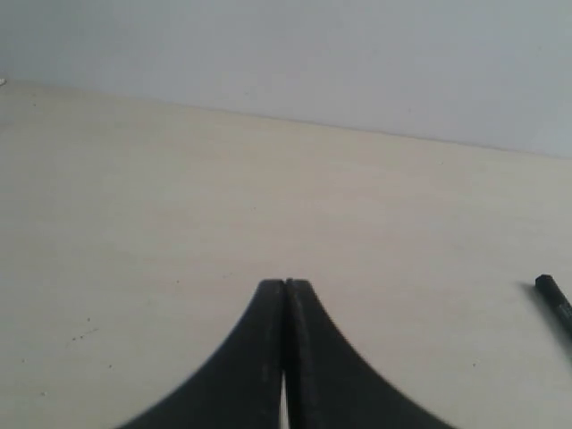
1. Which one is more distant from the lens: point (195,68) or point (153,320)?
point (195,68)
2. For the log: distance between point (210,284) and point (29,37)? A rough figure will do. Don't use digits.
fifty centimetres
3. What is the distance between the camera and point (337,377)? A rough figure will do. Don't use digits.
seven centimetres
